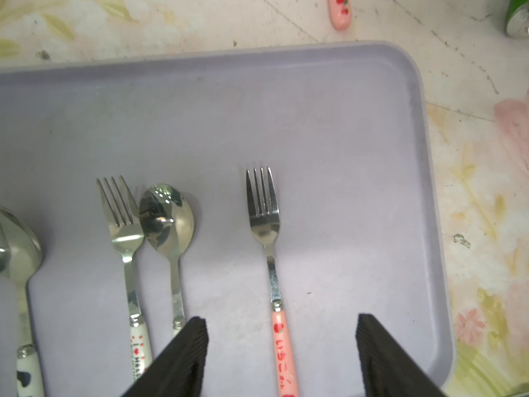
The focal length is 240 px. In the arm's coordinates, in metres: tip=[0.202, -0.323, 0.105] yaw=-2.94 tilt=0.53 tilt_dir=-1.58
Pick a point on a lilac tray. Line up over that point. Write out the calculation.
Lilac tray: at (317, 112)
Spot straight below the gripper: (269, 272)
Offset right in the picture ≈ 0.039 m
Offset up in the picture ≈ 0.118 m
Picture right, in the arm's axes = (cos(yaw), sin(yaw)) = (cos(-2.94), sin(-2.94)) = (-0.980, -0.200)
Picture up, in the arm's axes = (-sin(yaw), cos(yaw)) = (0.200, -0.980)
Move = offset right × picture right + offset up × picture up = 0.039 × (-0.980, -0.200) + 0.118 × (0.200, -0.980) = (-0.015, -0.123) m
New position = tip + move = (0.202, -0.323) + (-0.015, -0.123) = (0.187, -0.446) m
Distance to move = √((-0.015)² + (-0.123)²) = 0.124 m
Lined up already (within 0.02 m)? 0.124 ≥ 0.02, so no
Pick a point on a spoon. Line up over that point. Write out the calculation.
Spoon: at (4, 242)
Spot straight below the gripper: (269, 272)
Offset right in the picture ≈ -0.175 m
Offset up in the picture ≈ 0.027 m
Picture right, in the arm's axes = (cos(yaw), sin(yaw)) = (cos(-2.94), sin(-2.94)) = (-0.980, -0.200)
Picture up, in the arm's axes = (-sin(yaw), cos(yaw)) = (0.200, -0.980)
Move = offset right × picture right + offset up × picture up = -0.175 × (-0.980, -0.200) + 0.027 × (0.200, -0.980) = (0.177, 0.009) m
New position = tip + move = (0.202, -0.323) + (0.177, 0.009) = (0.379, -0.314) m
Distance to move = √(0.177² + 0.009²) = 0.177 m
Lined up already (within 0.02 m)? 0.177 ≥ 0.02, so no
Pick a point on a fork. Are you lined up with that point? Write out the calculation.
Fork: at (121, 213)
Spot straight below the gripper: (269, 272)
Offset right in the picture ≈ -0.108 m
Offset up in the picture ≈ 0.044 m
Picture right, in the arm's axes = (cos(yaw), sin(yaw)) = (cos(-2.94), sin(-2.94)) = (-0.980, -0.200)
Picture up, in the arm's axes = (-sin(yaw), cos(yaw)) = (0.200, -0.980)
Move = offset right × picture right + offset up × picture up = -0.108 × (-0.980, -0.200) + 0.044 × (0.200, -0.980) = (0.115, -0.022) m
New position = tip + move = (0.202, -0.323) + (0.115, -0.022) = (0.317, -0.345) m
Distance to move = √(0.115² + (-0.022)²) = 0.117 m
Lined up (within 0.02 m)? 0.117 ≥ 0.02, so no
